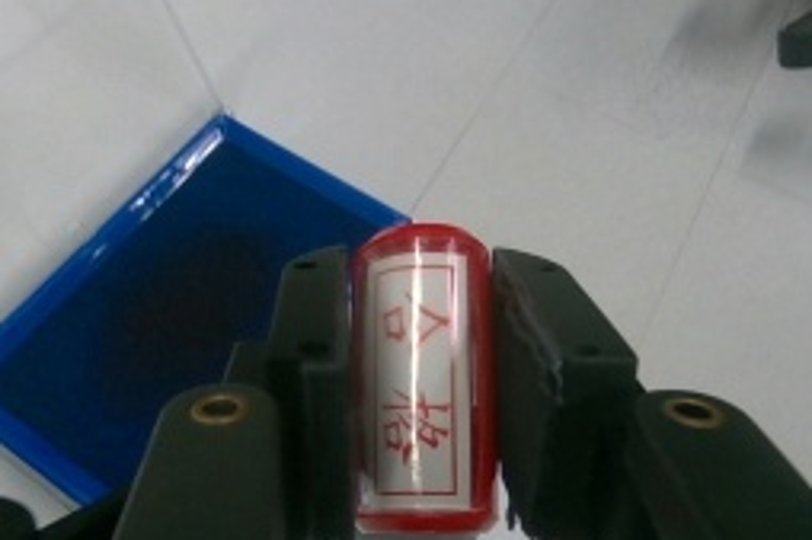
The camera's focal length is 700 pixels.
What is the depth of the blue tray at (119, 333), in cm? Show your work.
True size ≈ 13.0 cm
Edge pixels: (14, 450), (310, 167)
Apparent size = √((310 - 14)² + (450 - 167)²) = 410 px
Depth = focal length × true size / apparent size = 700 × 13.0 / 410 = 22.2 cm
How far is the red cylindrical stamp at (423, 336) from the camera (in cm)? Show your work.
True size ≈ 4.7 cm
Edge pixels: (421, 225), (427, 534)
Apparent size = √((427 - 421)² + (534 - 225)²) = 309 px
Depth = focal length × true size / apparent size = 700 × 4.7 / 309 = 10.6 cm
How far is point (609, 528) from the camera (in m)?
0.087
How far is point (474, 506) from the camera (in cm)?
10.2
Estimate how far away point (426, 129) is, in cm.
26.9
